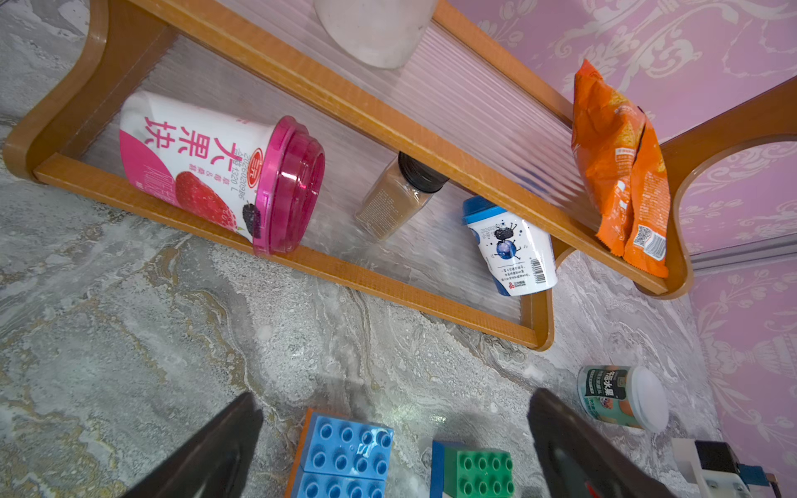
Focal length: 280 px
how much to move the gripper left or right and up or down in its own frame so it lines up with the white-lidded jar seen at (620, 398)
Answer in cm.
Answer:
Move the gripper 27.4 centimetres to the right and 22.2 centimetres down.
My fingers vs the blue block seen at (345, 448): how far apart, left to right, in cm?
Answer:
From here, 3.7 centimetres to the left.
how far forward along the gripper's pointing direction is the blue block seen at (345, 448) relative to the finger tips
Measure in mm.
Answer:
Close to 57 millimetres.
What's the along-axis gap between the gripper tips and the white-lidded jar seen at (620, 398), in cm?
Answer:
Approximately 16.2 centimetres.
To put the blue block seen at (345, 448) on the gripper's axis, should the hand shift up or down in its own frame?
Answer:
In gripper coordinates, pointing straight at the blue block seen at (345, 448) requires the gripper to move down.
